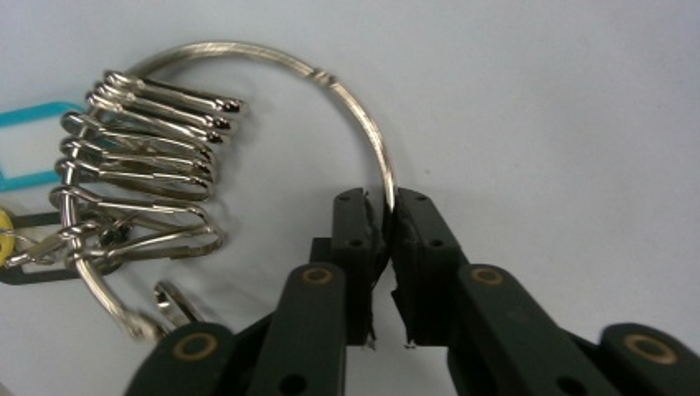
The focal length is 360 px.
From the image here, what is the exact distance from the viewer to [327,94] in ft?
0.34

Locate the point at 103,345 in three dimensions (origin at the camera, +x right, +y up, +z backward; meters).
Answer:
(-0.082, -0.050, -0.119)

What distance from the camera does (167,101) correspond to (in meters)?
0.10

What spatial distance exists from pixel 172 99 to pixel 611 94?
0.13 meters

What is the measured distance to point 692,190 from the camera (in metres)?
0.11

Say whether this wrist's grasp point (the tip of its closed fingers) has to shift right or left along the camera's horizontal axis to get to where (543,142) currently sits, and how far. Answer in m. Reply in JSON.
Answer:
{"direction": "right", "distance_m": 0.049}

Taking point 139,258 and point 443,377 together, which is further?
point 443,377

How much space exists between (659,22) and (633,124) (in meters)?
0.03

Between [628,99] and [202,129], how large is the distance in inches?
4.84

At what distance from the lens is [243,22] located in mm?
103

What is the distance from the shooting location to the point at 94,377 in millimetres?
121

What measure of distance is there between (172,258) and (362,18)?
0.09 m

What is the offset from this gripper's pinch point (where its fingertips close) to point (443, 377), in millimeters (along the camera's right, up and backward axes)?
(23, -54, -7)

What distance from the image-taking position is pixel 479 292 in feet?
0.21

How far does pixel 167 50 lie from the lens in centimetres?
10.4

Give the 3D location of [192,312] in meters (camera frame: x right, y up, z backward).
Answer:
(-0.050, -0.036, -0.113)

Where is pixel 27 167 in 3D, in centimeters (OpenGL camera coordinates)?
(-9.8, 0.9, -10.8)

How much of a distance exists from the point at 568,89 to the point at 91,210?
0.455 ft

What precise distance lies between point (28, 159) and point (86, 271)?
0.04 meters

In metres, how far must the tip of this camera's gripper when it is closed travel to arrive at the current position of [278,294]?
0.04

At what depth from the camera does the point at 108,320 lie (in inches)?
4.62

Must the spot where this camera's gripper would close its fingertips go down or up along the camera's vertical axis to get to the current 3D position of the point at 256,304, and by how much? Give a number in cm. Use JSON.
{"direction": "down", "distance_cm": 2.8}

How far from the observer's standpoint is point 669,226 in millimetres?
110
